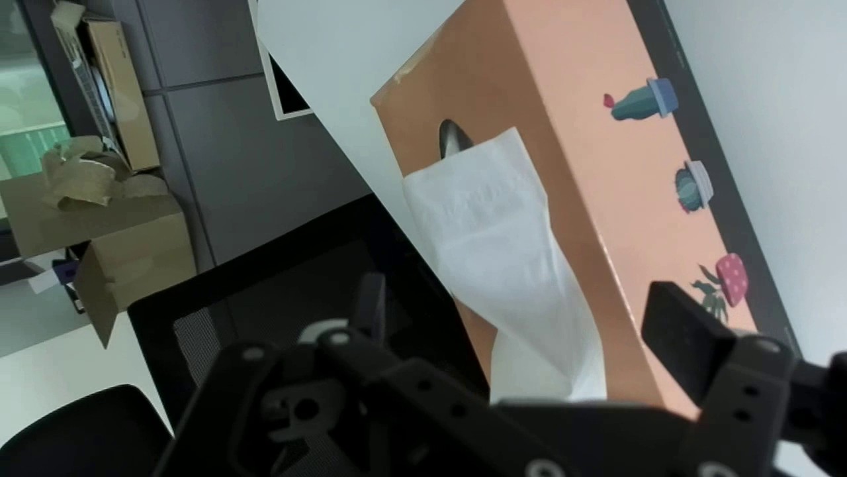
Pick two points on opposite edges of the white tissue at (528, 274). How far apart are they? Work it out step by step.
True span ≈ 4.2 cm
Edges: (460, 301), (566, 260)
Apparent span = sqrt((566 - 460)^2 + (301 - 260)^2) = 114 px
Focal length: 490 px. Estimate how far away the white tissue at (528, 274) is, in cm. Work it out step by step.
Distance = focal length * true span / apparent span = 490 * 4.2 / 114 = 18.1 cm
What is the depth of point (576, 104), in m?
0.201
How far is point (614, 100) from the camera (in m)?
0.215
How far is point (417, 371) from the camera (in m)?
0.095
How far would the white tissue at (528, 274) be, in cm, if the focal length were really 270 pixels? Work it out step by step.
Distance = focal length * true span / apparent span = 270 * 4.2 / 114 = 9.9 cm
